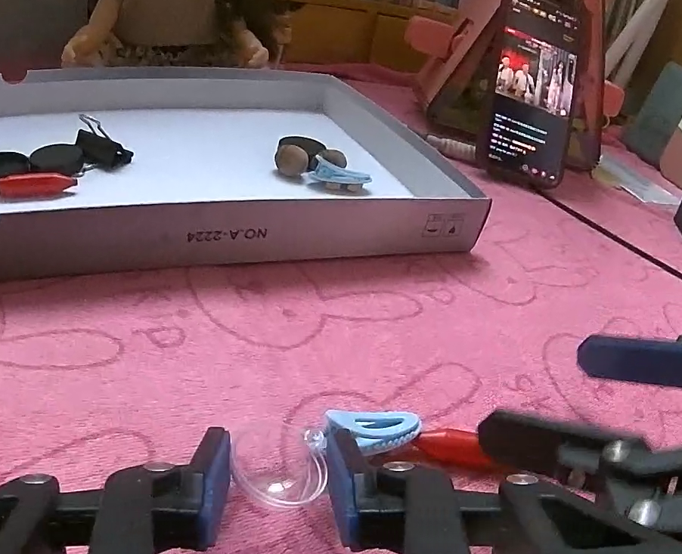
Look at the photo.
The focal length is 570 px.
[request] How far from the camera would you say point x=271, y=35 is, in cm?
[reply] I'd estimate 50.4 centimetres.
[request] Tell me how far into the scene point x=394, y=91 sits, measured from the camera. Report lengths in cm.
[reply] 61.1 centimetres.
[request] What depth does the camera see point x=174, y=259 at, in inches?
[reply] Estimated at 9.7 inches.
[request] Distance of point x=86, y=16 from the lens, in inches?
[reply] About 18.6 inches from the camera.
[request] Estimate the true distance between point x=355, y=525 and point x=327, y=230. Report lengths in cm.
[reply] approx 18.9 centimetres
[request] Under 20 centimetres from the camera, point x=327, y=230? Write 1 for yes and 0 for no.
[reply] 0
